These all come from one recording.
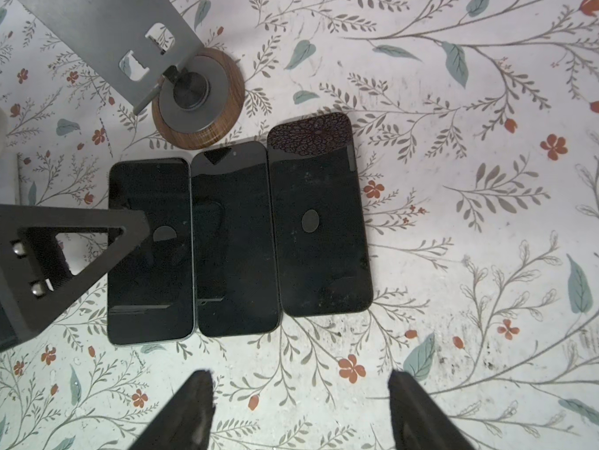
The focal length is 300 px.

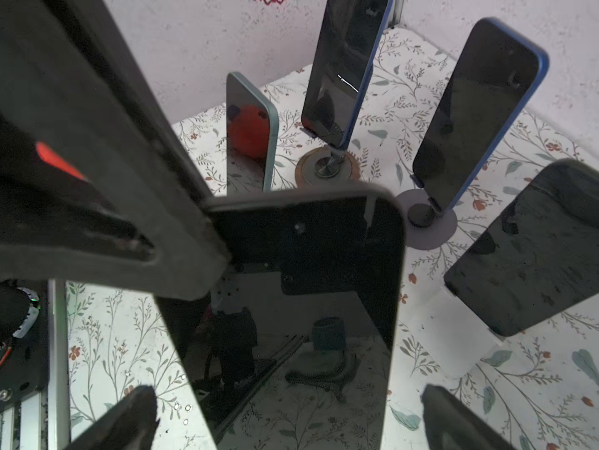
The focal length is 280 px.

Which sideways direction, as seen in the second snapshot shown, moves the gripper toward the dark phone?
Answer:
right
